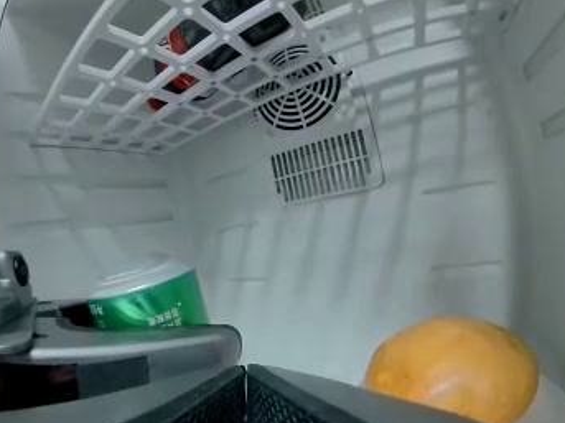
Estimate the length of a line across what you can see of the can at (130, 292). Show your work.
Actual size: about 5.6 cm
Edge pixels: (90, 295), (199, 289)
Size in pixels = sqrt((199 - 90)^2 + (295 - 289)^2) = 109 px
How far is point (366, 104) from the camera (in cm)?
17.7
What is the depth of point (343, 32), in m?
0.169
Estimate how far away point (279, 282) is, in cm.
25.3
